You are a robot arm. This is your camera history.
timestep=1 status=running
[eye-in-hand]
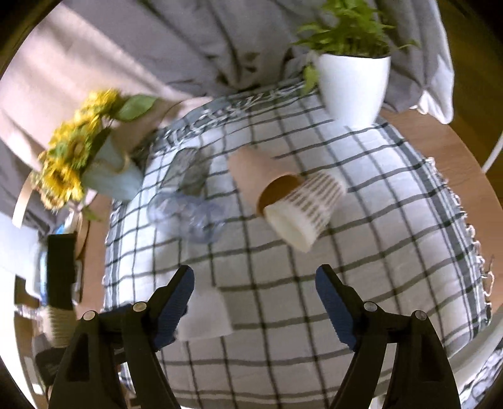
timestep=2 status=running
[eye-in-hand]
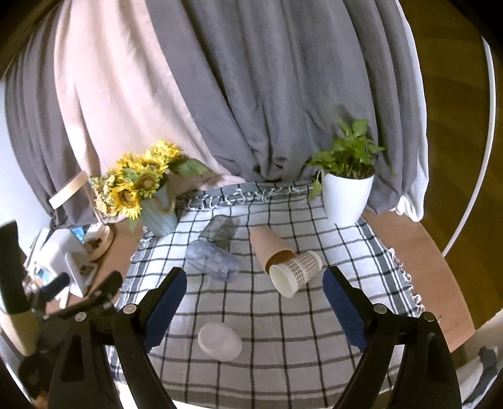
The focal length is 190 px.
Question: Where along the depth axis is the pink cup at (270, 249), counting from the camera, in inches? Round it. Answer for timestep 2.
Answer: 15

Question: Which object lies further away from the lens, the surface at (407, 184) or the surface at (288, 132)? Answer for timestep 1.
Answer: surface at (288, 132)

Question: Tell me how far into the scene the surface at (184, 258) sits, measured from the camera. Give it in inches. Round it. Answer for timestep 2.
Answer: 19

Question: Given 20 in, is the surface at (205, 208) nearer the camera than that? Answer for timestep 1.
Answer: Yes

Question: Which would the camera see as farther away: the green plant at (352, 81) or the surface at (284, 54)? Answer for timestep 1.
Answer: surface at (284, 54)

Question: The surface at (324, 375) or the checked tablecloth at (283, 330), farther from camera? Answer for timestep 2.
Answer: checked tablecloth at (283, 330)

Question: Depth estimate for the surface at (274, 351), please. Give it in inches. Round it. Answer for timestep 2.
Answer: 11

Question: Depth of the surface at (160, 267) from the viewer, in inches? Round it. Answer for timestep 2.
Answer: 18

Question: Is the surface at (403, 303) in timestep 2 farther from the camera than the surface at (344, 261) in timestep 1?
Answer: Yes

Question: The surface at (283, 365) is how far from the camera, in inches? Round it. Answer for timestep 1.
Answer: 7

